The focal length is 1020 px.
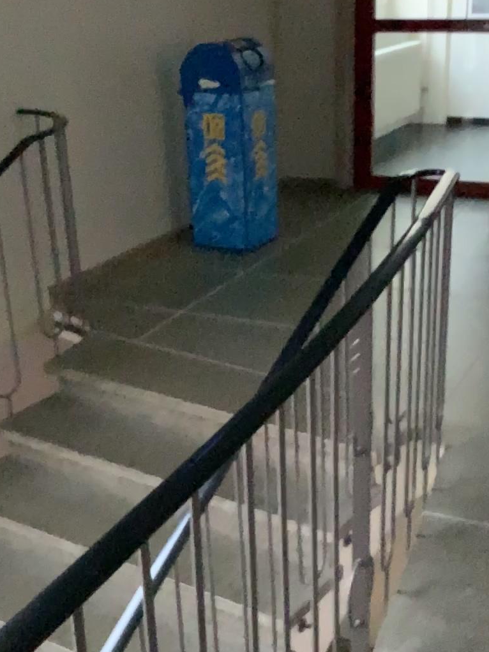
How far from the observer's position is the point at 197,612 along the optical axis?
213 cm

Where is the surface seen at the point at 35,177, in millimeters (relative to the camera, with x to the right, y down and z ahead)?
(-985, -700, 4914)

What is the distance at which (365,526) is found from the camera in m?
2.30

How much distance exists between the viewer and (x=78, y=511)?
12.9ft

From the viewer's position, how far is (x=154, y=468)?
388 centimetres

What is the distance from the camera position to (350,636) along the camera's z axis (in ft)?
7.67

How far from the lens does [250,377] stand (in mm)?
4062

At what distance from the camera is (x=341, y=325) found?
215 centimetres

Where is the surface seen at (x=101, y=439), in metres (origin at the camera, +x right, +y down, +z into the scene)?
(-0.56, 0.45, 4.04)

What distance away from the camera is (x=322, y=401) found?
270 cm

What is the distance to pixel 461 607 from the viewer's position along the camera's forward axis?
101 inches
